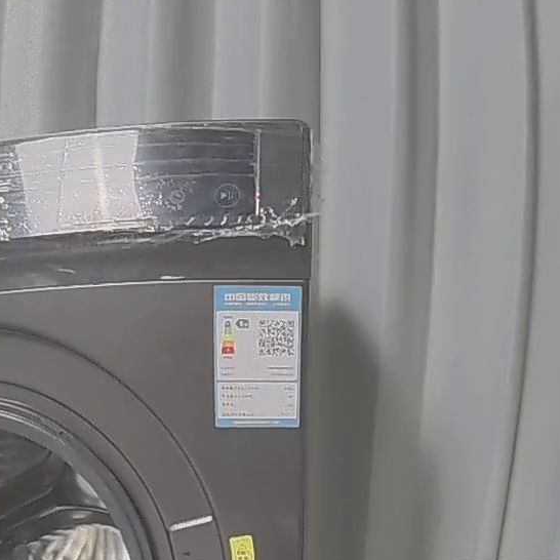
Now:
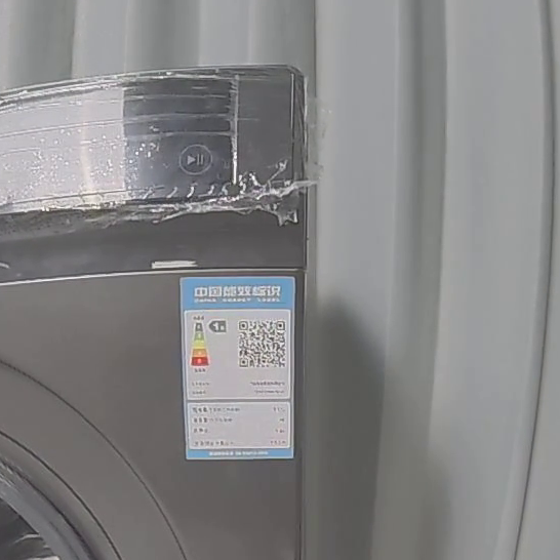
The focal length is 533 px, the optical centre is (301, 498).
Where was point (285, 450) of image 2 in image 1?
[293, 422]
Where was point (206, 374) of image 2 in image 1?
[232, 360]
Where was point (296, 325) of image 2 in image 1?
[303, 325]
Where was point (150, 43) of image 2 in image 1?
[170, 66]
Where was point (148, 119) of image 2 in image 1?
[190, 161]
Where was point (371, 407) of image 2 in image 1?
[367, 399]
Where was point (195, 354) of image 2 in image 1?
[224, 344]
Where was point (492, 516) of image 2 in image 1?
[477, 500]
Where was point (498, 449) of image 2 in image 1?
[483, 438]
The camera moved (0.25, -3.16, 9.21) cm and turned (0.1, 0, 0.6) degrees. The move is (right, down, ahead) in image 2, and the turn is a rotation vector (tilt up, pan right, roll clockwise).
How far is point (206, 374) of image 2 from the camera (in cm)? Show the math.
Same point in image 1: (232, 360)
Lens distortion: small
Without the rotation = (232, 360) rotated by (-0.1, 0, -0.6) degrees = (231, 362)
Shift in x = 231 - 206 = 25 px
Pixels from centre = 231 - 301 = -70 px
Depth = (focal length * move right - pixels from centre * move ahead) / shift = (533 * 0.25 - (-70) * 9.21) / 25 = (133.25 - (-644.7)) / 25 = 777.95 / 25 = 31.1 cm
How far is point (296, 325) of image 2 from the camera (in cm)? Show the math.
Same point in image 1: (303, 325)
Lens distortion: small
Without the rotation = (303, 325) rotated by (-0.1, 0, -0.6) degrees = (301, 326)
Shift in x = 301 - 296 = 5 px, too small to triangulate
Depth by eye ~ 30.8 cm
